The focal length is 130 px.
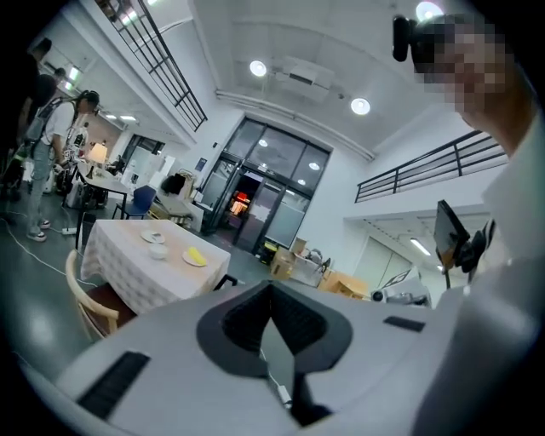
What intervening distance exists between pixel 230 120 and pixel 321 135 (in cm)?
313.3

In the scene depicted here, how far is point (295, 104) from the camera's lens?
129.22 inches

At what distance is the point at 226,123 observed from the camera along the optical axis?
11.983 ft

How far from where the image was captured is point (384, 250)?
3.54 metres

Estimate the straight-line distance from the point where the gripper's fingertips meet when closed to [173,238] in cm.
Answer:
96.0

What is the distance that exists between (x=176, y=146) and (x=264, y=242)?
4.48m

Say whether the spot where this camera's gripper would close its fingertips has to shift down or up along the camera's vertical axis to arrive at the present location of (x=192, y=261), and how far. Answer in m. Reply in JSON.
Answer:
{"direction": "down", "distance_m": 0.189}

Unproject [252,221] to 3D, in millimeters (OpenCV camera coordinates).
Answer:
(-582, 126, 3954)

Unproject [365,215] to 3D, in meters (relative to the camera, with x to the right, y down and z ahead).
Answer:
(2.369, -0.070, 2.792)

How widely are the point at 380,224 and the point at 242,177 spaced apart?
4433 millimetres

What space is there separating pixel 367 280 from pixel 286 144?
5453mm

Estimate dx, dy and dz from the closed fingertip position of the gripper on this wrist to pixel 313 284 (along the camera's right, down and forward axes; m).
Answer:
(1.215, 1.876, 3.229)

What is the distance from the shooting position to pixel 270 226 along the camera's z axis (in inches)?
154.70

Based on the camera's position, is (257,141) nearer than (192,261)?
No

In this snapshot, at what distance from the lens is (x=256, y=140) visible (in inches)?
157.69

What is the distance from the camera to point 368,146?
10.992 ft

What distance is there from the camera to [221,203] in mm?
3452

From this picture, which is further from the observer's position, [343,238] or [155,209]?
[343,238]

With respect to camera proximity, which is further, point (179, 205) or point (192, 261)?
point (179, 205)

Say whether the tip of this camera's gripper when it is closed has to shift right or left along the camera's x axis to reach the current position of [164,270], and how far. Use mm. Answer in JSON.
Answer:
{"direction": "left", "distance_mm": 481}

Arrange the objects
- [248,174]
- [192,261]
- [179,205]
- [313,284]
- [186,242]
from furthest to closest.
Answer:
[248,174] → [313,284] → [179,205] → [186,242] → [192,261]

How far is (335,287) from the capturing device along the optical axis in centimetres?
325.2

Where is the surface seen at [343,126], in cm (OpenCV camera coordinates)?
(227.6, -287.9, 321.5)

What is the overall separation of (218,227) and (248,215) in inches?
42.12

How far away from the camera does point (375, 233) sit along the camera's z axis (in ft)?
11.74

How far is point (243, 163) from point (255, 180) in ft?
2.05

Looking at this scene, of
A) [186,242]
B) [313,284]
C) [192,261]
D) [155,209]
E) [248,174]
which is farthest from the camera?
[248,174]
